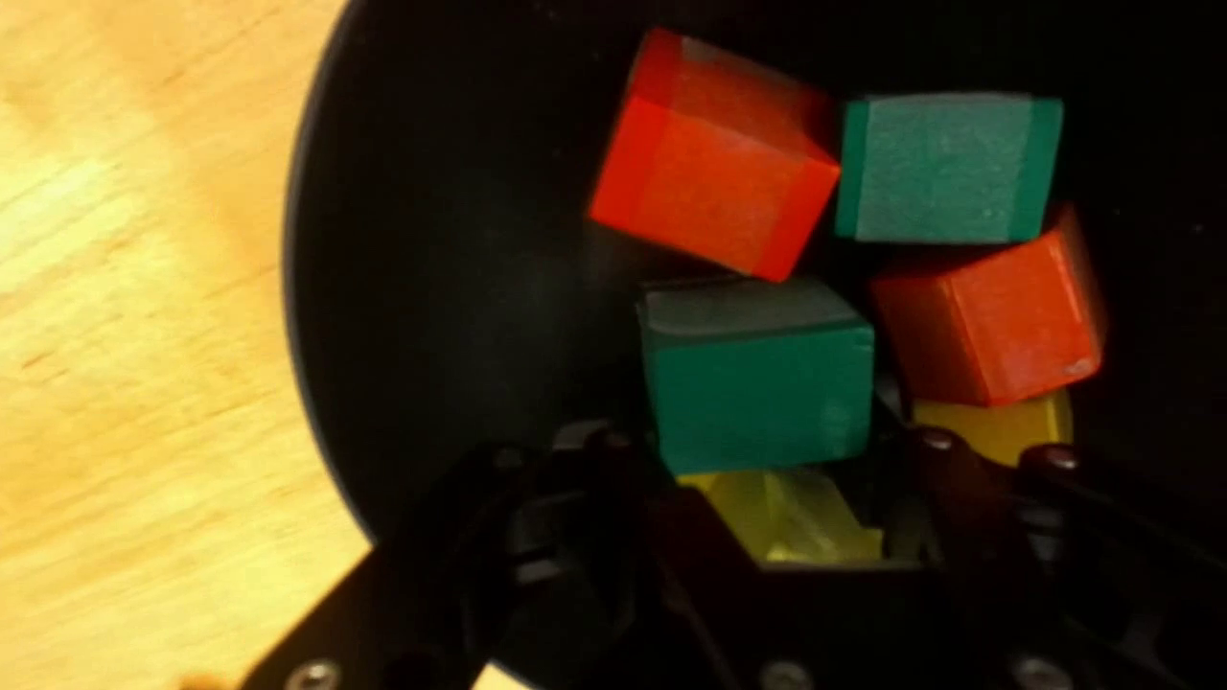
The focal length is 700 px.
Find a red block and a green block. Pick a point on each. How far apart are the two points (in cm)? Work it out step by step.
Red block: at (722, 169), depth: about 12.0 cm
Green block: at (947, 164), depth: about 11.6 cm
Gap across the image: about 3.6 cm
Depth gap = 12.0 - 11.6 = 0.4 cm
Straight-line distance = sqrt(gap across the image^2 + depth gap^2) = sqrt(3.6^2 + 0.4^2) = 3.6 cm
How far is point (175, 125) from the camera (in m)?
0.17
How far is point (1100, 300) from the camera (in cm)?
14.7
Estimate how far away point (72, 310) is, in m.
0.19
